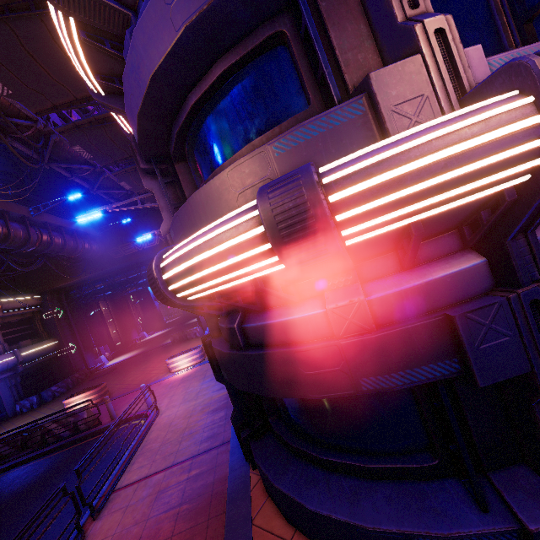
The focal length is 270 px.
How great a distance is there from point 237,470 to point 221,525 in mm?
1204

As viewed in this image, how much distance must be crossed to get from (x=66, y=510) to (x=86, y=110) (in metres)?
20.7

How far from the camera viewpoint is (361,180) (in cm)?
213

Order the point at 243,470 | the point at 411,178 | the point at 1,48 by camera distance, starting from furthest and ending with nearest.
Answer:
the point at 1,48 > the point at 243,470 > the point at 411,178

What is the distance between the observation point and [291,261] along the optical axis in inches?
95.2

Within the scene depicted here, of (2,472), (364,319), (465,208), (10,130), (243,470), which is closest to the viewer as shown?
(465,208)

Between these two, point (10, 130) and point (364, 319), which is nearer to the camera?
point (364, 319)

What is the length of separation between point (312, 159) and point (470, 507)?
14.0 feet

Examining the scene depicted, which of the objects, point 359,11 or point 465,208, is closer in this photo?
point 465,208

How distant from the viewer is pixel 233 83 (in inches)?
150

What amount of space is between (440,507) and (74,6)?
8.26 metres

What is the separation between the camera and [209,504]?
5379mm

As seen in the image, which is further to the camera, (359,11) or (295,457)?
(295,457)

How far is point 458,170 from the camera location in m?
2.01

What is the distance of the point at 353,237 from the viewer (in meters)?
2.35

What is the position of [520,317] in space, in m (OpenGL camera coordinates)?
(2.37, -0.45, -2.56)

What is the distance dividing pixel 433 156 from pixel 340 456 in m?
4.17

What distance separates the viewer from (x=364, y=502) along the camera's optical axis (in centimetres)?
353

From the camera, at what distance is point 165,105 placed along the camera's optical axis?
4.20m

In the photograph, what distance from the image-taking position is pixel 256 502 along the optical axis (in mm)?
5031

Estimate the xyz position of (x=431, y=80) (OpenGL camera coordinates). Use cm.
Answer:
(151, 177, -253)

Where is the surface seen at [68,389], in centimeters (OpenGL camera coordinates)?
(-1731, -1027, -2322)

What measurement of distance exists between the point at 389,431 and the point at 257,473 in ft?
11.4
